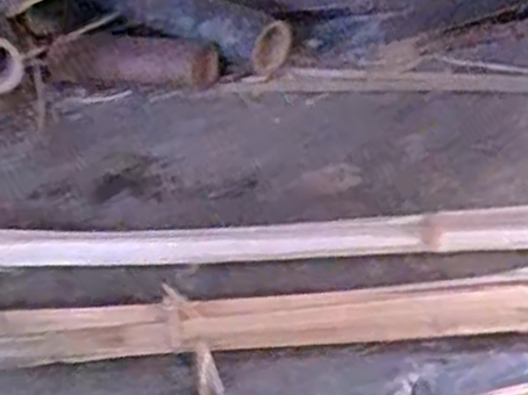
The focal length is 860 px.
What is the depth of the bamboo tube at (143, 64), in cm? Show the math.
Edges: (45, 57), (219, 63)
Actual size ≈ 22.7 cm
Size in pixels = √((219 − 45)² + (63 − 57)²) = 174 px
Depth = focal length × actual size / size in pixels = 860 × 22.7 / 174 = 112.2 cm
